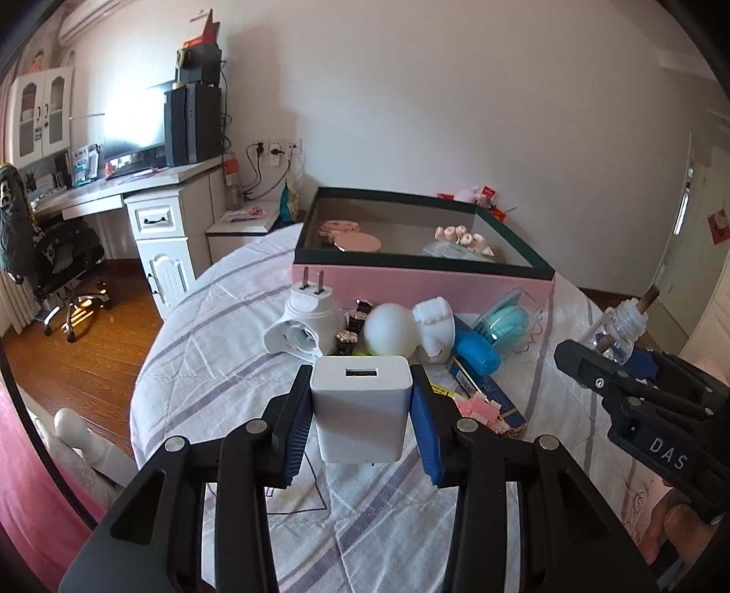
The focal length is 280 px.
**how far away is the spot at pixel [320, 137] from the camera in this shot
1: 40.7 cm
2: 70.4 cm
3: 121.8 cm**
3

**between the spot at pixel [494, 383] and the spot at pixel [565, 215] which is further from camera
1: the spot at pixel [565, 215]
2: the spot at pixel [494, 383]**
1

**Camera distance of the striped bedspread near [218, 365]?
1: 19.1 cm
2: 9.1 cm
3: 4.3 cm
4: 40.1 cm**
1

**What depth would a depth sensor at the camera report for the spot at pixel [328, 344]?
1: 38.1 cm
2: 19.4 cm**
2

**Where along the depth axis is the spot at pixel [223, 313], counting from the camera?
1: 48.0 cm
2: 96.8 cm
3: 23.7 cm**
3

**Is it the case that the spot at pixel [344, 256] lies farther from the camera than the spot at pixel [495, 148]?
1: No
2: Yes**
1

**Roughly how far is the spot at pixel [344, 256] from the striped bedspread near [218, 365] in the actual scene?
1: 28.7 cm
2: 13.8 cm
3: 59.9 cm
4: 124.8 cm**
2

